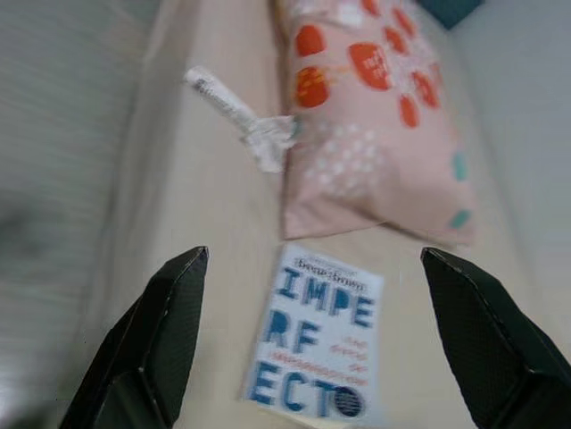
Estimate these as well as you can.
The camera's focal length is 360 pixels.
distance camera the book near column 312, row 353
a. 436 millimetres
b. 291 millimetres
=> a
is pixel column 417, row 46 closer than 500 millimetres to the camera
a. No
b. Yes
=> a
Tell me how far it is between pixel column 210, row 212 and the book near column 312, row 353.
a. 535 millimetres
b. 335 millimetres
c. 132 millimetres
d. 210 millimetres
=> d
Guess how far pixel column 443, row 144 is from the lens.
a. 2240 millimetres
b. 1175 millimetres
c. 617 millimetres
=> c
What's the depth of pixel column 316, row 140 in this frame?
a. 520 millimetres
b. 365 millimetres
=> a
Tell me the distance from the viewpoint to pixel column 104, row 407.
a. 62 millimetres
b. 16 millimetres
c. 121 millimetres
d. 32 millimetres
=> a
